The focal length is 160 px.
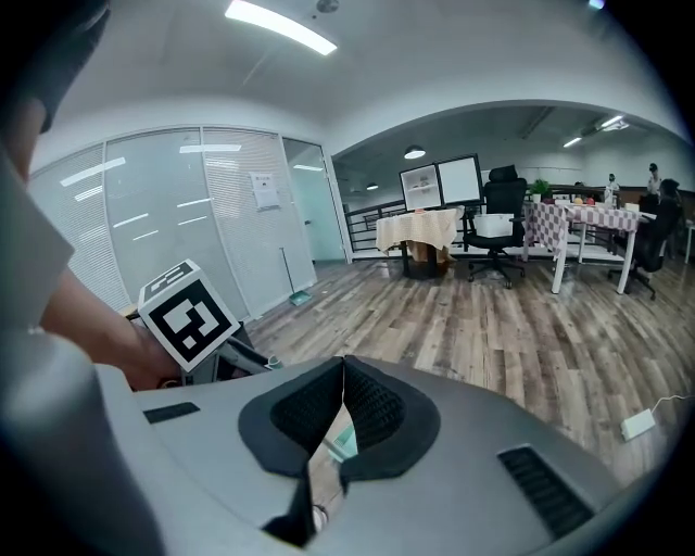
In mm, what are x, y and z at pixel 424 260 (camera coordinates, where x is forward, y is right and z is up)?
(2288, 1168, 234)

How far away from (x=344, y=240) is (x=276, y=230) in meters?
1.41

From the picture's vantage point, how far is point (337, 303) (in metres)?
1.75

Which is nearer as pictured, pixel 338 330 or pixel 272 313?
pixel 338 330

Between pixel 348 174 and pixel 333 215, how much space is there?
2.39 metres

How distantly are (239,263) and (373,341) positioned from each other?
1.63 m

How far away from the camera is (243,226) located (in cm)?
168.0

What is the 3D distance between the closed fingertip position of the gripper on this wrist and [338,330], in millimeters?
1254

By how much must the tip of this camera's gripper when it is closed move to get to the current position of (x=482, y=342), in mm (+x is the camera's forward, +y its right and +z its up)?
(680, 847, -356)

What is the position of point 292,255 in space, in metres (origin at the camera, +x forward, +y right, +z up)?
(2.224, -0.739, 0.282)

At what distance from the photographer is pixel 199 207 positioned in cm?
128.1

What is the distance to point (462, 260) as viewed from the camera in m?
2.03

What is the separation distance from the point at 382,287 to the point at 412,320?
0.72 metres

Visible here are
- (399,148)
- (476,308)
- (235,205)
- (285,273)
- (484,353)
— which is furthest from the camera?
(399,148)

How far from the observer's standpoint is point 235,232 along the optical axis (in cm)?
161.1

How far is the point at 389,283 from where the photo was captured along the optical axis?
1.92m

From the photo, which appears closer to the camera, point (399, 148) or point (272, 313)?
point (272, 313)

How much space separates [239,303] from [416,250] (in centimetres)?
246.8

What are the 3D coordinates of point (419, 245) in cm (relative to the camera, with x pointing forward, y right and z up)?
(225.5, 108.8, 43.8)

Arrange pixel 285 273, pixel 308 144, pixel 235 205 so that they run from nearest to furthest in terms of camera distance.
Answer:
1. pixel 235 205
2. pixel 285 273
3. pixel 308 144

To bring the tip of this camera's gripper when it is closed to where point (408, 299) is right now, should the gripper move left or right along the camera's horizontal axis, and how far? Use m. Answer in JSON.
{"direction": "right", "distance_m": 0.609}

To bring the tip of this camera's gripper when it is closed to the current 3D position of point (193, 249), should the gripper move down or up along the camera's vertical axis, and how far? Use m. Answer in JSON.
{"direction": "up", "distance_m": 0.321}

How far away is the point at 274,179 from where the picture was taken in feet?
6.28

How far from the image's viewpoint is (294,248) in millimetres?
2256

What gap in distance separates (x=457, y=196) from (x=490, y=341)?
1.27 m

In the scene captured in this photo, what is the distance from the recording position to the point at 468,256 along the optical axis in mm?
2035
